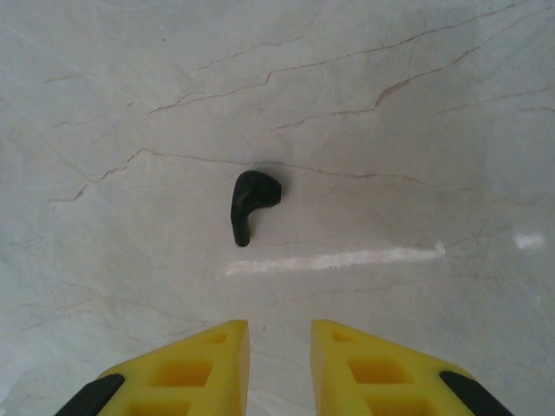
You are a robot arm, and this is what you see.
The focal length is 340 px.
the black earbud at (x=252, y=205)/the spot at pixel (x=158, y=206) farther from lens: The spot at pixel (x=158, y=206)
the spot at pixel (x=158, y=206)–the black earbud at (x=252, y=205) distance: 5.0 cm
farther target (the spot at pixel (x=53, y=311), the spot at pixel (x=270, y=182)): The spot at pixel (x=53, y=311)
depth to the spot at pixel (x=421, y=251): 11.3 cm
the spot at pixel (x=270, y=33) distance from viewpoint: 10.3 cm
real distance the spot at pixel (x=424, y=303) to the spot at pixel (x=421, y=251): 2.1 cm
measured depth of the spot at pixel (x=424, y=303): 12.0 cm
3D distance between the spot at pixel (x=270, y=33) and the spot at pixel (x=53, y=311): 20.2 cm
